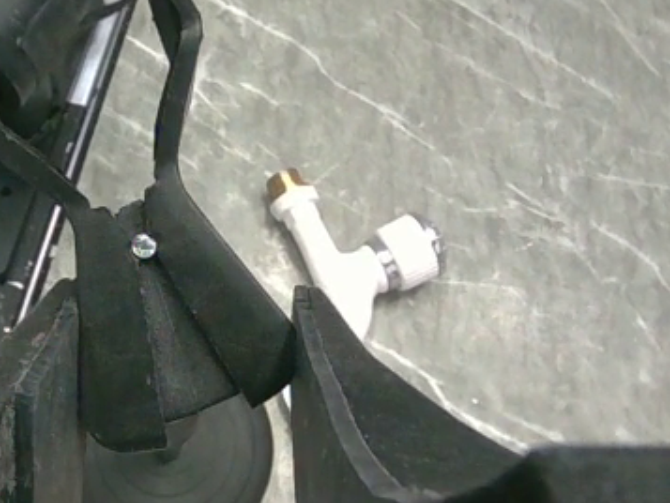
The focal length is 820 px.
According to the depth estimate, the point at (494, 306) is 484 millimetres from the camera.
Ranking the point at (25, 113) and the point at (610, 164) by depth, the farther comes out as the point at (610, 164).
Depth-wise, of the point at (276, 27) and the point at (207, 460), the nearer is the point at (207, 460).
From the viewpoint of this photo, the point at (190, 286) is 132 millimetres away.
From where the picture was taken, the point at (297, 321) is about 125 millimetres away.
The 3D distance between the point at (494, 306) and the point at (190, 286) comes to 370 millimetres.
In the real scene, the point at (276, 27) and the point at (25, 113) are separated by 187 millimetres, point to point.
